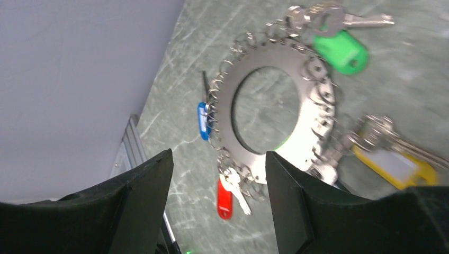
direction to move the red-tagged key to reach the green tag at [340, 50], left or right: right
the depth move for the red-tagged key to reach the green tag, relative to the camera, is closer
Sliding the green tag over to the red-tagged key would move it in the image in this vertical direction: down.
